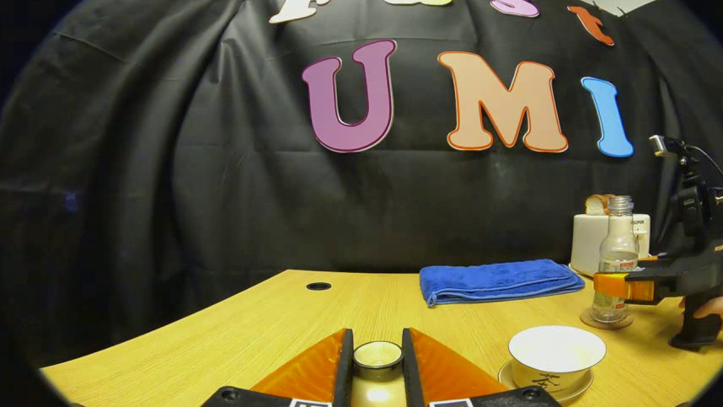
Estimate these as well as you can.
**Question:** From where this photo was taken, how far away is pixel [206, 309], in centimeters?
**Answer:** Around 36.0 centimeters.

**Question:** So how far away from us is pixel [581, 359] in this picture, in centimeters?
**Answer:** I'd estimate 11.2 centimeters.

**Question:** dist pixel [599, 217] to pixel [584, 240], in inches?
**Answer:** It comes to 3.6 inches.

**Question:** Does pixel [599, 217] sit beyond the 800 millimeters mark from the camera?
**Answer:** nope

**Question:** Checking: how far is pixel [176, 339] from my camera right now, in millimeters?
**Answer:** Depth: 240 millimeters.

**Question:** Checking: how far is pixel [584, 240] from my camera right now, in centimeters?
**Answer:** 47.3 centimeters, roughly.

